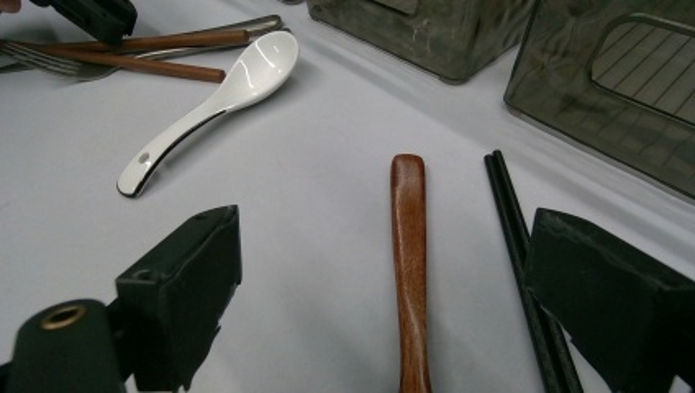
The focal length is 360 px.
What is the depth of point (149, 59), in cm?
25.8
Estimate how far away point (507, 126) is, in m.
0.186
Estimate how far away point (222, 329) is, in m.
0.132
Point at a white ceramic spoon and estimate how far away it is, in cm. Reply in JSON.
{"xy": [222, 90], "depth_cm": 21.1}
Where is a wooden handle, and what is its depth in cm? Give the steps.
Location: (410, 238)
Endpoints: (396, 274), (427, 272)
Size in the image = √((427 - 396)² + (274 - 272)²) = 31 px
True size ≈ 1.2 cm
Distance from the camera = focal length · true size / size in the image = 360 · 1.2 / 31 = 13.9 cm
